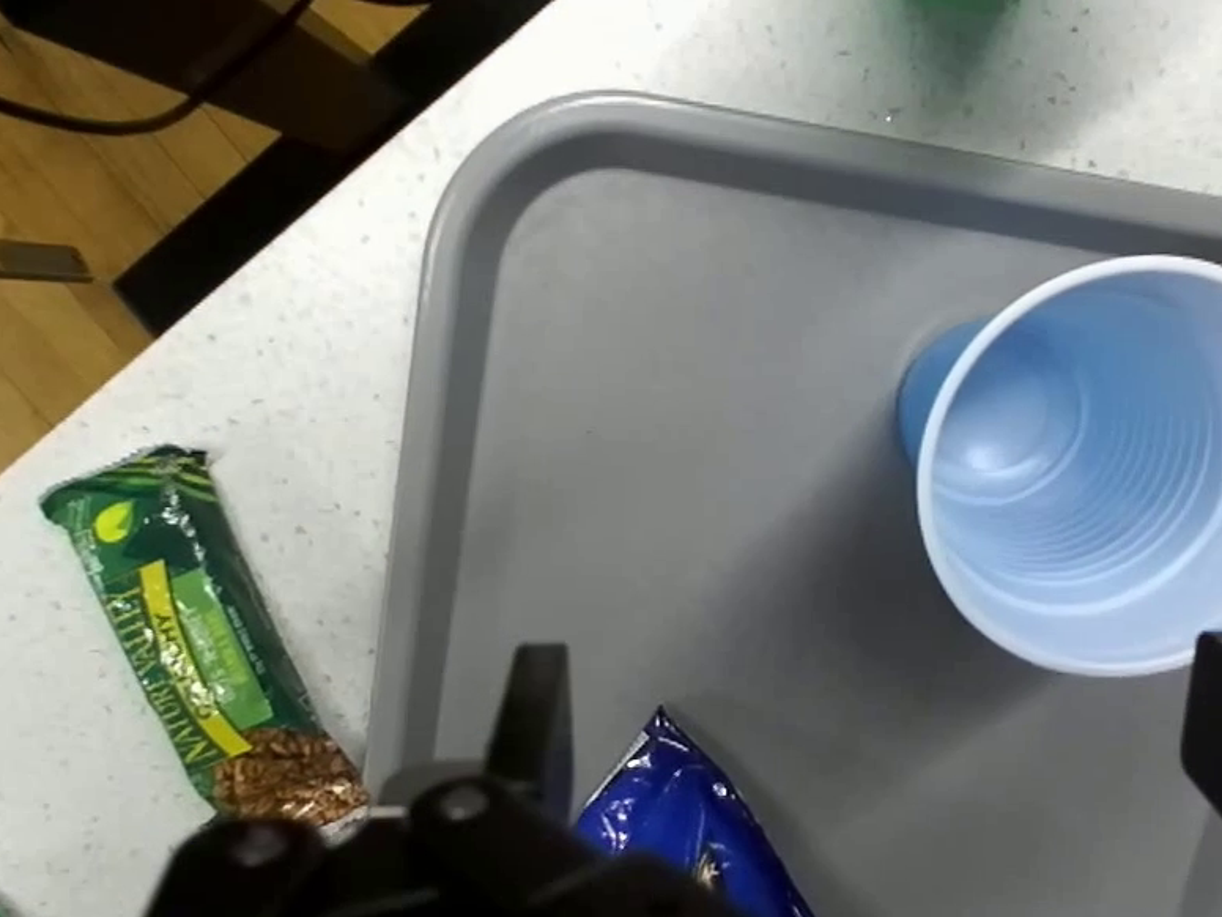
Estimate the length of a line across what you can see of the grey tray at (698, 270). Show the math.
Actual span: about 25.6 cm
Edges: (818, 916), (955, 152)
Span in the image = sqrt((955 - 818)^2 + (916 - 152)^2) = 776 px
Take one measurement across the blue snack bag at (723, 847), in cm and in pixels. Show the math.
Actual span: about 7.9 cm
Edges: (616, 767), (812, 913)
Span in the image = sqrt((812 - 616)^2 + (913 - 767)^2) = 244 px
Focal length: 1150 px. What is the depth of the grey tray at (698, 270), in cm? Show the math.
Distance from the camera = focal length * actual span / span in the image = 1150 * 25.6 / 776 = 37.9 cm
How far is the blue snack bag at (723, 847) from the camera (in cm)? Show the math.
Distance from the camera = focal length * actual span / span in the image = 1150 * 7.9 / 244 = 37.2 cm
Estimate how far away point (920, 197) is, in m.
0.341
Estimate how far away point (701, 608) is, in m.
0.381
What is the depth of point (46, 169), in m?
1.193
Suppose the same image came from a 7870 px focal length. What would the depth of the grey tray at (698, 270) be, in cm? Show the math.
Distance from the camera = focal length * actual span / span in the image = 7870 * 25.6 / 776 = 259.6 cm
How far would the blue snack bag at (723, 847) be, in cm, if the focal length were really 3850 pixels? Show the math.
Distance from the camera = focal length * actual span / span in the image = 3850 * 7.9 / 244 = 124.7 cm
